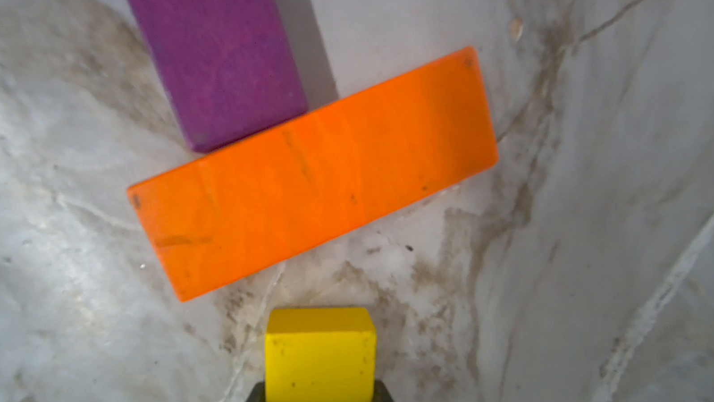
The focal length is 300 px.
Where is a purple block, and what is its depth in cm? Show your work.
Pixel: (211, 52)
Opposite edges: (153, 58), (277, 8)
Span in the image = √((277 - 153)² + (58 - 8)²) = 134 px
Actual span ≈ 2.8 cm
Distance = focal length × actual span / span in the image = 300 × 2.8 / 134 = 6.3 cm
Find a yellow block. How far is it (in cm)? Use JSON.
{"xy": [320, 346], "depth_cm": 8.0}
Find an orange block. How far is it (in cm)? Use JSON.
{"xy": [309, 174], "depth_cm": 7.2}
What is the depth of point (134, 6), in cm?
6.1
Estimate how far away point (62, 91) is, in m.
0.074
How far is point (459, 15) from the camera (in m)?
0.084
